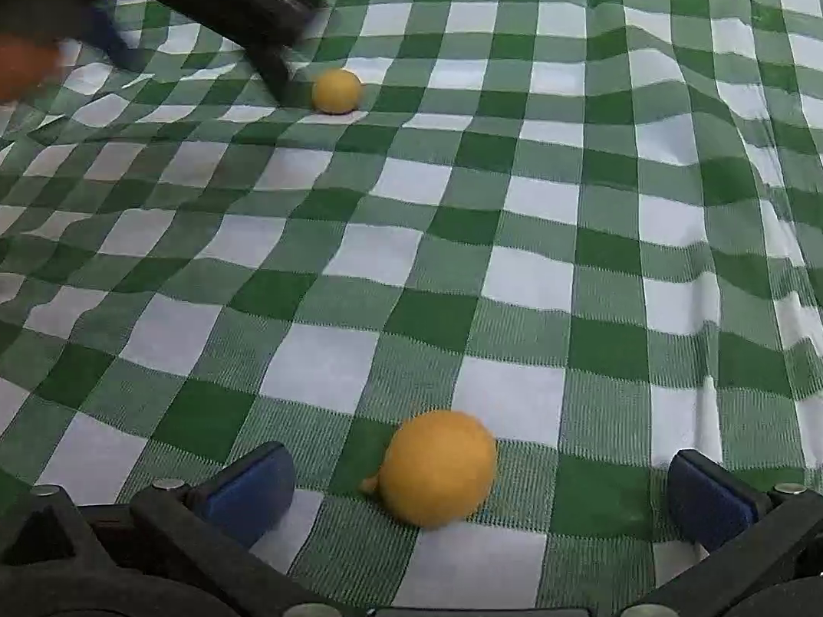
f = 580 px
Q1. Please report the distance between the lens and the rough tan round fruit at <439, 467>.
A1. Maybe 5.0 in.

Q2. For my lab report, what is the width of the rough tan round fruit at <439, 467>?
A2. It's about 1.0 in across.

